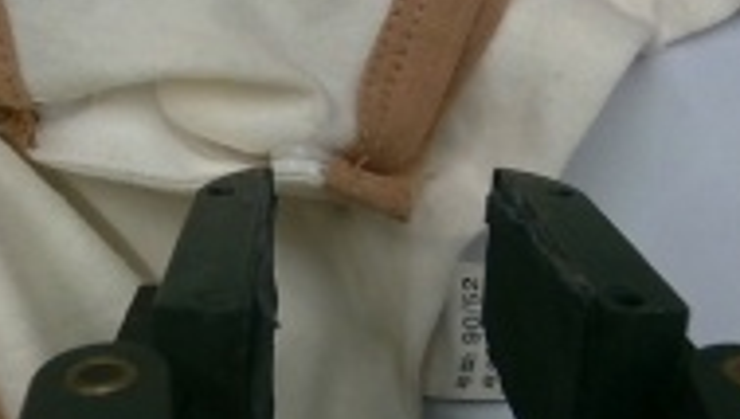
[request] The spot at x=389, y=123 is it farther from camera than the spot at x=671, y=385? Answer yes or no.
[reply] yes
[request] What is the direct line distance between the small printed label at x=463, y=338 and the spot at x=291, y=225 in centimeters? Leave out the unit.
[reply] 2.7
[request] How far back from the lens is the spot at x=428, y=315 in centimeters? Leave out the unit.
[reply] 10.8
